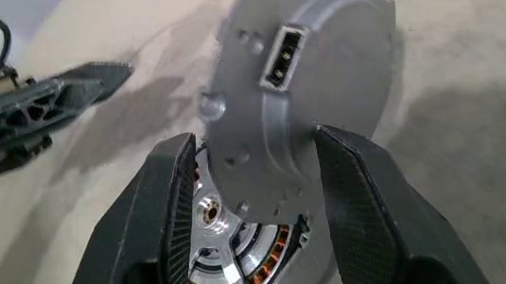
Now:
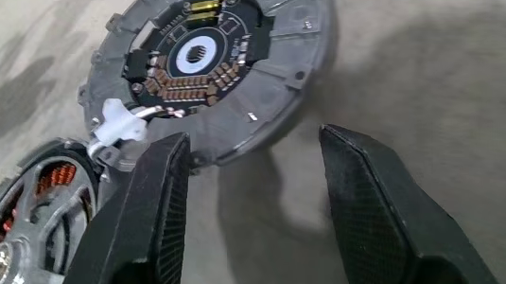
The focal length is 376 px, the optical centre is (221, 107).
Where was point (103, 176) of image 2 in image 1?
hidden
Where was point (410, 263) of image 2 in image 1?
on the gripper
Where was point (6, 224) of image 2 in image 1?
hidden
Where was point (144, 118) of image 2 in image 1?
hidden
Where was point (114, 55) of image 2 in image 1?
hidden
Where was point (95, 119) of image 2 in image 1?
hidden
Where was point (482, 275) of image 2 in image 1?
on the gripper
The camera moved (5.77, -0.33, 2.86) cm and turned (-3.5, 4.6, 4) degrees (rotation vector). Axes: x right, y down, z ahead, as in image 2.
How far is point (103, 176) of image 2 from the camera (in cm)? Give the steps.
In image 1: hidden, so can't triangulate
Estimated depth ≈ 13.6 cm
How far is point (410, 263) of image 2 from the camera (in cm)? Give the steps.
In image 1: it moves with the camera, so can't triangulate
Estimated depth ≈ 5.9 cm
